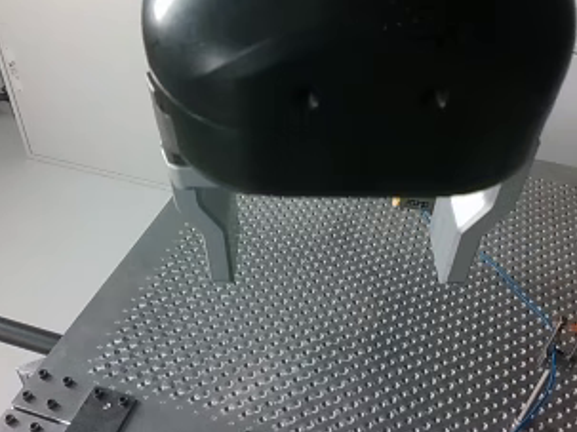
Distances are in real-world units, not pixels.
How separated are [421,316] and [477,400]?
12.9 centimetres

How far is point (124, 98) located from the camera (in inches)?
71.84

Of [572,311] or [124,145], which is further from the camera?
[124,145]

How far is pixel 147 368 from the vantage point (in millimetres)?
661

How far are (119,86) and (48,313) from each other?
0.714 metres

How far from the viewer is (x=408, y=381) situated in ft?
2.172

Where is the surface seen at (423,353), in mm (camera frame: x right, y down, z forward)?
(164, 166, 694)

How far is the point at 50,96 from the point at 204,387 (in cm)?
155.7

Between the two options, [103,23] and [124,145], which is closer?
[103,23]

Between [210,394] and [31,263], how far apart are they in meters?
1.266

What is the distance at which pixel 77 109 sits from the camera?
1917mm

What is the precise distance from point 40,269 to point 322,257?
3.841ft

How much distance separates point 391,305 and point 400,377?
113 mm

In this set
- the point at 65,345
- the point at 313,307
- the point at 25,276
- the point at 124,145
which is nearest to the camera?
the point at 65,345

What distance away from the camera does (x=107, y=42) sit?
172.2 cm

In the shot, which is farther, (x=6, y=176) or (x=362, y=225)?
(x=6, y=176)

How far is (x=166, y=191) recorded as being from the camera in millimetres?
2010

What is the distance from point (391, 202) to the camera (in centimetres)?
92.4

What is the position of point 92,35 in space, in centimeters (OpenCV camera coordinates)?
(-57.1, -52.7, 172.3)

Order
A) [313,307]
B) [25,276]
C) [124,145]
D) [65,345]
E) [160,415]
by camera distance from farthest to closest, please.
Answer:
1. [124,145]
2. [25,276]
3. [313,307]
4. [65,345]
5. [160,415]

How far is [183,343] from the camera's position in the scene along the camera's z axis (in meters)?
0.691

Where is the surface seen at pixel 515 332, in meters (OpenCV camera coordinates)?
(0.287, 0.147, 0.727)

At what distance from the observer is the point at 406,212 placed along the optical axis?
90.8 centimetres
